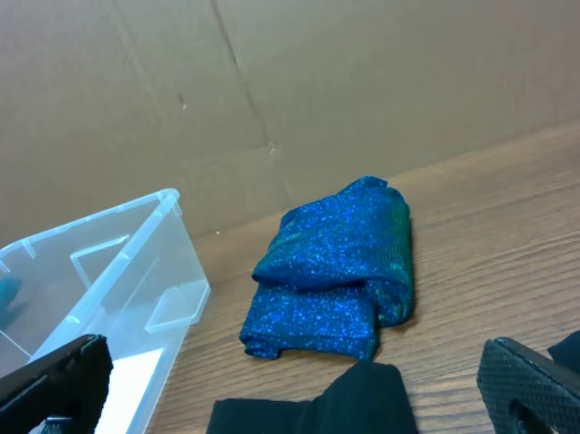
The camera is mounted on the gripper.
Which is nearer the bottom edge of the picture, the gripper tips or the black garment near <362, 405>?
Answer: The black garment near <362, 405>.
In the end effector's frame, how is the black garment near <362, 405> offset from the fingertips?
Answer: 1.8 in right / 6.5 in down / 4.8 in forward.
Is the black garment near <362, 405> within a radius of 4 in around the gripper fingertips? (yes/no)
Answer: No.
